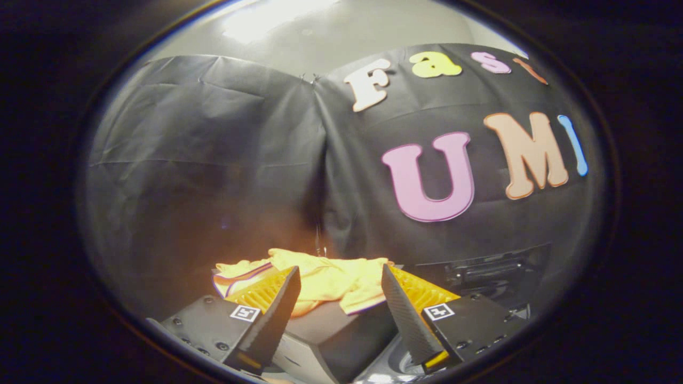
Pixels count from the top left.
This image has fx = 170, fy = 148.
**quick q: the point at column 273, row 176 under 1000 mm from the cam? Write 1 for yes and 0 for no.**
1

**Who is nearer to the camera, the point at column 369, row 201 or the point at column 422, row 256?**
It looks like the point at column 422, row 256 is nearer.

**Relative to the camera, is the point at column 484, row 264 farther off than the point at column 389, row 108? Write 1 for yes and 0 for no.**
0

**Taking 400 mm as the threshold, is the point at column 365, row 192 beyond it from the camera? Write 1 for yes and 0 for no.**
1

**Give me the depth of the point at column 308, row 134.**
741 mm, roughly.

**how far is the point at column 365, row 192 from the point at column 308, row 134 in real life**
I'd say 402 mm.

